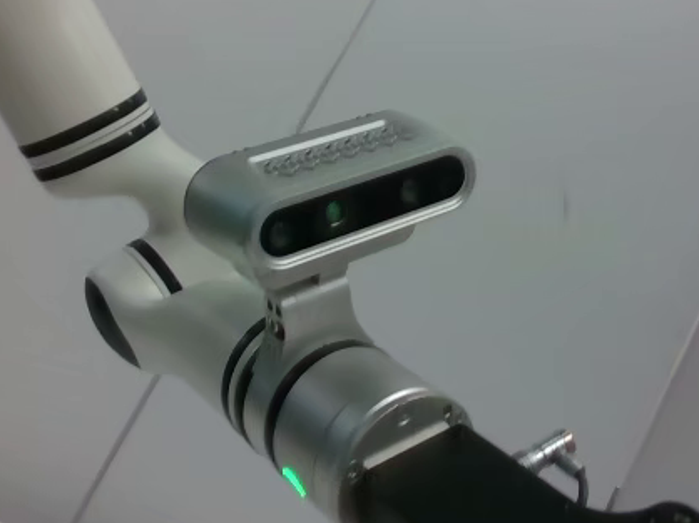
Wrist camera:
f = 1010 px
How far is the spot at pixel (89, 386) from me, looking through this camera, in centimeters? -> ~79.7 cm.
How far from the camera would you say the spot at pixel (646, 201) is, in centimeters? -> ~89.8 cm.
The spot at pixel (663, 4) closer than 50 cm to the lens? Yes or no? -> No.
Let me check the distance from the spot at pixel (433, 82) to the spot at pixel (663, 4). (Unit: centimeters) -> ~23.1 cm.
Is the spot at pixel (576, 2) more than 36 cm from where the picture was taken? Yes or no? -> Yes.
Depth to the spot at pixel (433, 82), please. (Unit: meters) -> ~0.848 m.
